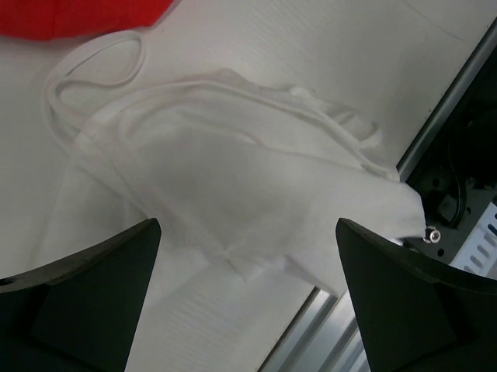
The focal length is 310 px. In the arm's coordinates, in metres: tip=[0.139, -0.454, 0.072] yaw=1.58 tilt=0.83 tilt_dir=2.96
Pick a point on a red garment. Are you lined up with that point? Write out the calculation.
Red garment: pixel (39, 19)
Going straight down, the gripper lands at: (229, 208)
Gap right in the picture ≈ -0.103 m
Gap up in the picture ≈ 0.106 m
Picture right, in the arm's axes = (cos(yaw), sin(yaw)) = (cos(1.58), sin(1.58)) = (-0.009, 1.000)
Picture up, in the arm's axes = (-sin(yaw), cos(yaw)) = (-1.000, -0.009)
Move = gap right × picture right + gap up × picture up = -0.103 × (-0.009, 1.000) + 0.106 × (-1.000, -0.009) = (-0.105, -0.104) m
New position = tip + move = (0.139, -0.454) + (-0.105, -0.104) = (0.034, -0.558) m
Length of the move = √((-0.105)² + (-0.104)²) = 0.148 m
Lined up (within 0.02 m)? 0.148 ≥ 0.02, so no
